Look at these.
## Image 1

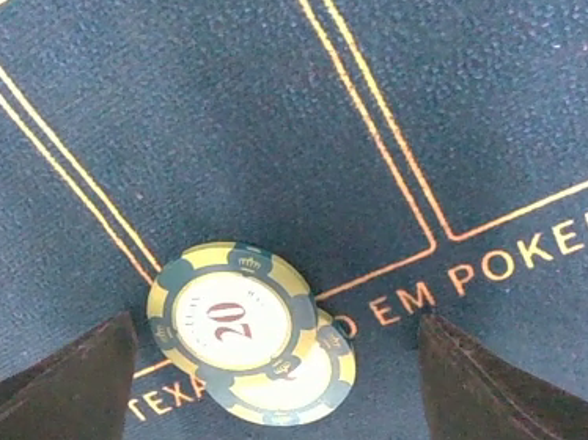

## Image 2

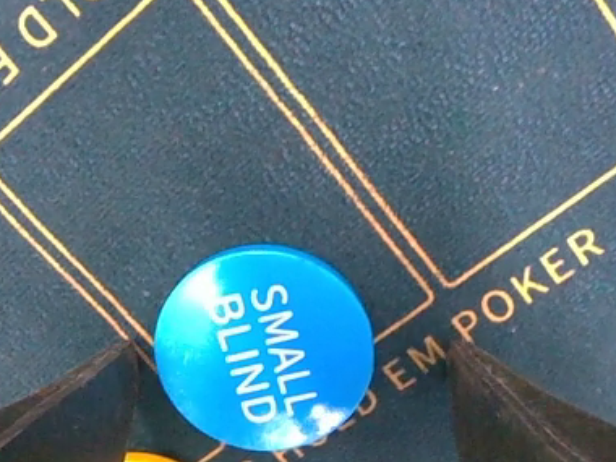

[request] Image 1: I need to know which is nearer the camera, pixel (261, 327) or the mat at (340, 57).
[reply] Measured from the camera, the closer of pixel (261, 327) and the mat at (340, 57) is the mat at (340, 57).
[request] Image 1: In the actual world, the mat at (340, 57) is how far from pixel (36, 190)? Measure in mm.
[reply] Between the mat at (340, 57) and pixel (36, 190), the distance is 73 mm.
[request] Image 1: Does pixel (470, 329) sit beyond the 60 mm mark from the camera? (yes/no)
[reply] Yes.
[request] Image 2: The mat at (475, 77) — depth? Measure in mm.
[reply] Looking through the camera, the mat at (475, 77) is about 134 mm away.
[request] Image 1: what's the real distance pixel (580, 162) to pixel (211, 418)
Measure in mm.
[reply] The distance from pixel (580, 162) to pixel (211, 418) is 113 mm.
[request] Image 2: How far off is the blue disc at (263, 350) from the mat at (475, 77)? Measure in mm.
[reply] Measured in 3D, the distance from the mat at (475, 77) to the blue disc at (263, 350) is 75 mm.
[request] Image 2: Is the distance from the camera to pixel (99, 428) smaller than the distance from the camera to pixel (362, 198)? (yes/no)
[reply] Yes.
